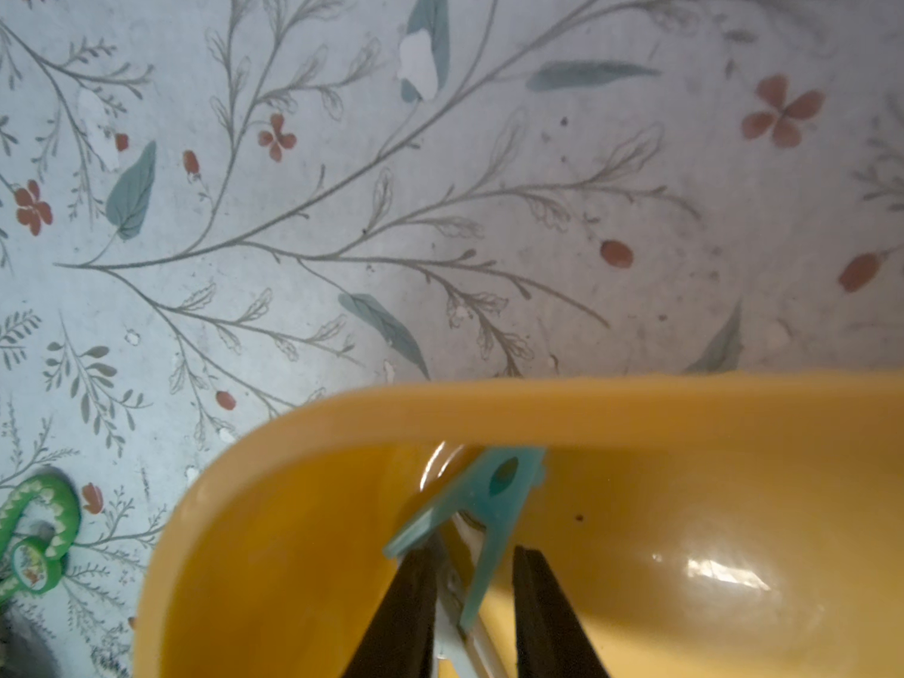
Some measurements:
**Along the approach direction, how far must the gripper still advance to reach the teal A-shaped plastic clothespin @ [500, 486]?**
Approximately 0.01m

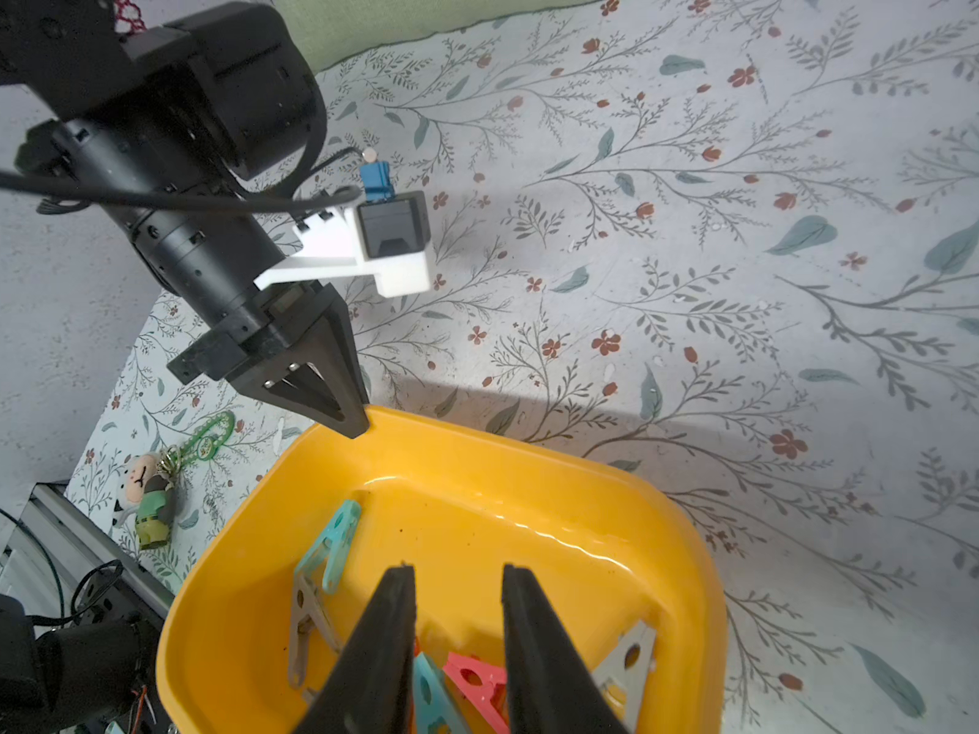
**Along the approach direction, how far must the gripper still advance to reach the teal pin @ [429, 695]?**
Approximately 0.06m

